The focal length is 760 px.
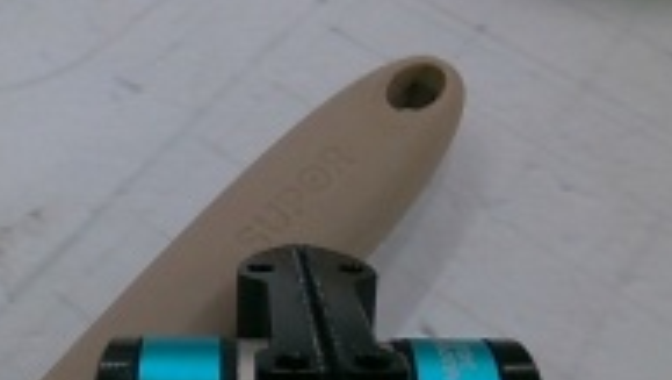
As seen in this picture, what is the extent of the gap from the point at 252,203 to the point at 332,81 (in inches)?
2.14

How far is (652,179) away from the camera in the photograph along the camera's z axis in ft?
0.490

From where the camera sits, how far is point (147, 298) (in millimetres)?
94

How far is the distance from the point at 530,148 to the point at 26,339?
0.097 meters

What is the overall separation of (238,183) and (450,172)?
1.89 inches

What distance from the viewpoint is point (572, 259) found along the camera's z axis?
136 mm

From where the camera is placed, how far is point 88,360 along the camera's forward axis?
0.088 m

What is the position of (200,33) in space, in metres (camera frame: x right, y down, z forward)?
(-0.028, -0.031, 0.155)

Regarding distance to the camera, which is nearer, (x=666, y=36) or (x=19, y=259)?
(x=19, y=259)

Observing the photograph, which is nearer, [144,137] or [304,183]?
[304,183]

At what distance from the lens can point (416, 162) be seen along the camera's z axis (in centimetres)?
11.5

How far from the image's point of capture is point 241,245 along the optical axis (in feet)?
0.327

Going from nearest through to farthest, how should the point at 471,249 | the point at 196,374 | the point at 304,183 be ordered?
the point at 196,374
the point at 304,183
the point at 471,249

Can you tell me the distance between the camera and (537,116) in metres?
0.155

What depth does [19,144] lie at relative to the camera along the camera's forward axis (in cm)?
13.3

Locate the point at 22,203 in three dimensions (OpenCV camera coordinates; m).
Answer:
(-0.054, 0.002, 0.126)

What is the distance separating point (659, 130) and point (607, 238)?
1.17 inches

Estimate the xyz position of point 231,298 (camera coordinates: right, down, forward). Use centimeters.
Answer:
(-1.3, 1.4, 9.5)

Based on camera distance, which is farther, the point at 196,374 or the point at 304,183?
the point at 304,183

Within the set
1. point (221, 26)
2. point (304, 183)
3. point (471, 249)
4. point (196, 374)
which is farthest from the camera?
point (221, 26)

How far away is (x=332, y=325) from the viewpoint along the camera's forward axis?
3.13 inches

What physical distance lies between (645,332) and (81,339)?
9.1 cm

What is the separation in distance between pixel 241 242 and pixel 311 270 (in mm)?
13
